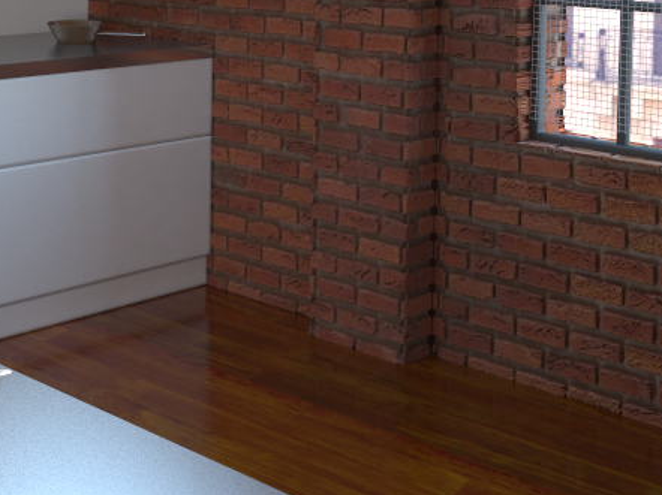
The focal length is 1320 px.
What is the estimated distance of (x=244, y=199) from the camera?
15.2 ft

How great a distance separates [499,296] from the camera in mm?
3968

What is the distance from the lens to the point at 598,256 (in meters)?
3.73

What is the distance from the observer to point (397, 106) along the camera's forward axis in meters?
3.92

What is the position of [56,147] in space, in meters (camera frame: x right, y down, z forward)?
(-0.87, -0.31, 4.19)

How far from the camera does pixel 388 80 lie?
12.9 feet

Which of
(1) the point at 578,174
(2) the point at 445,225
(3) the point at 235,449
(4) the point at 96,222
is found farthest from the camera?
(4) the point at 96,222

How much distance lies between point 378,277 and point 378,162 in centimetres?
35

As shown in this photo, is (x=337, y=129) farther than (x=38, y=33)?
No

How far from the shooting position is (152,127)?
447cm

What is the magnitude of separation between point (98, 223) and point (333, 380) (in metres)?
0.99

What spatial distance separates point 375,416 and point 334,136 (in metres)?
0.88

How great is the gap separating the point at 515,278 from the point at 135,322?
4.18 ft

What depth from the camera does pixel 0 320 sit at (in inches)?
165

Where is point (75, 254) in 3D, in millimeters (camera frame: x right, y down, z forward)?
(-828, 24, 4340)

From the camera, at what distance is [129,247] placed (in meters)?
4.50

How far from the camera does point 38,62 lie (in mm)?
4063

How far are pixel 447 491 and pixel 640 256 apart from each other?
0.85 m

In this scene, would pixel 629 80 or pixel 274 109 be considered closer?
pixel 629 80

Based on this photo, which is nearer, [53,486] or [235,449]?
[53,486]

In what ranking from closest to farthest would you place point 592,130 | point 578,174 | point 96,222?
1. point 578,174
2. point 96,222
3. point 592,130

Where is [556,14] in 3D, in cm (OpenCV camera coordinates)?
(64, -66, 372)

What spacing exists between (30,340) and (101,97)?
79 cm
